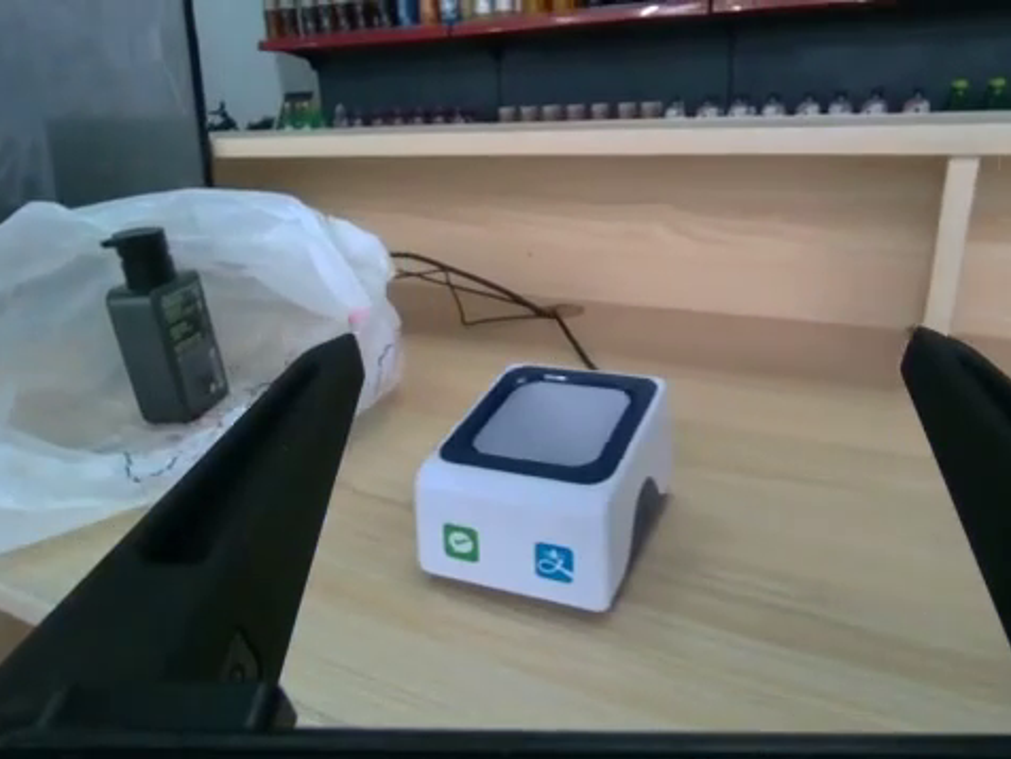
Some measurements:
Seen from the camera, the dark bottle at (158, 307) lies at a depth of 480 millimetres.
